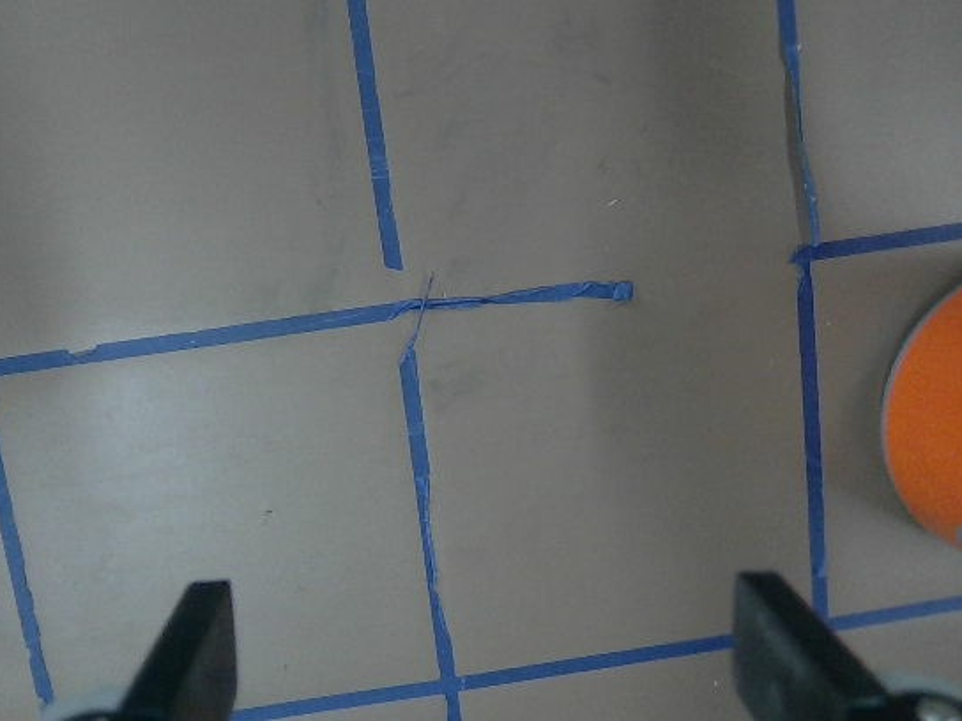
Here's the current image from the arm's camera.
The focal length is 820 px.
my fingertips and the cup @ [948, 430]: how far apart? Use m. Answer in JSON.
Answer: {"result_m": 0.38}
